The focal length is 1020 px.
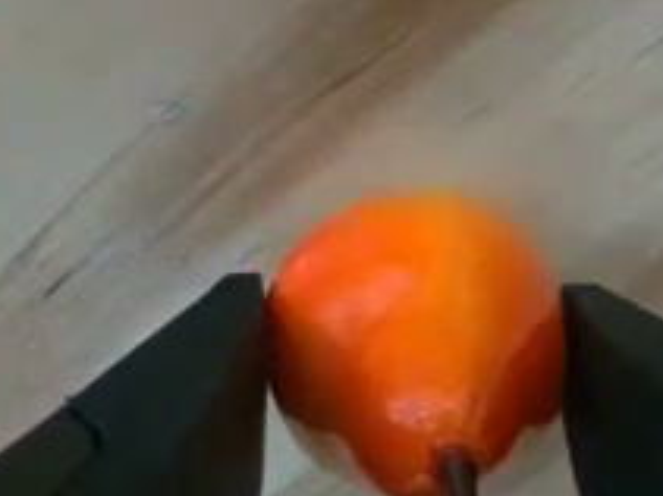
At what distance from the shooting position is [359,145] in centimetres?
11.0

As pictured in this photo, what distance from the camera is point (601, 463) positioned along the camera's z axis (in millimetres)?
95

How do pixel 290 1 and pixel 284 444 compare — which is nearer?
pixel 290 1

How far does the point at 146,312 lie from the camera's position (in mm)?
121

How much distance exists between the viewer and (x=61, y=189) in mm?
115

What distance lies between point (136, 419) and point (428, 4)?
5.3 centimetres

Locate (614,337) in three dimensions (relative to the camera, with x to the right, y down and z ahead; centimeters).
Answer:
(2.5, 0.8, 9.2)

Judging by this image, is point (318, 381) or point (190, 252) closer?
point (318, 381)

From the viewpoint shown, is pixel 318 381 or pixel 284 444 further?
pixel 284 444

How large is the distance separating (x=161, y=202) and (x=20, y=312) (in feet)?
0.08

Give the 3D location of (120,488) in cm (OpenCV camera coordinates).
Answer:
(-1.3, 1.5, 6.4)

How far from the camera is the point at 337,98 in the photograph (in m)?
0.11

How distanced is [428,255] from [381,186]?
0.065 feet

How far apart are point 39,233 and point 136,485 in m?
0.06

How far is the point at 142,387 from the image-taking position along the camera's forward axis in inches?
3.13

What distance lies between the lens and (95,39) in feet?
0.35

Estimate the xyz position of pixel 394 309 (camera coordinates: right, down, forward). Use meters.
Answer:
(0.005, 0.005, 0.092)

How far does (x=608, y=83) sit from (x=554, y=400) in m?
0.03

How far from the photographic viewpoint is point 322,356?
0.09 meters

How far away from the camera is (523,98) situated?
107mm

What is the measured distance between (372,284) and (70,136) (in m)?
0.04
